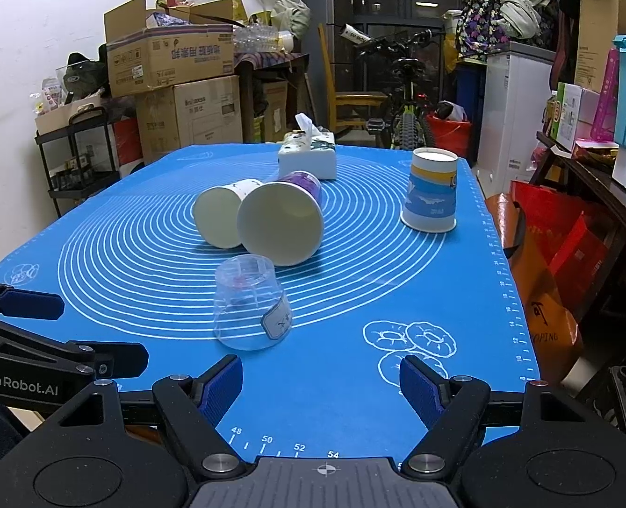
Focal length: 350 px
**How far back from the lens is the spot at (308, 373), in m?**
approximately 0.221 m

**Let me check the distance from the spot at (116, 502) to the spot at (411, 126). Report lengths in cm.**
approximately 100.7 cm

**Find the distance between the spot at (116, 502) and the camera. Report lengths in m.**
approximately 0.039 m

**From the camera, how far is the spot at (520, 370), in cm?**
approximately 20.6 cm

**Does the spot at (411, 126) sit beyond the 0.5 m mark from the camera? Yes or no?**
yes

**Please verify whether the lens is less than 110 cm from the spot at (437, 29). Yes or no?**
no

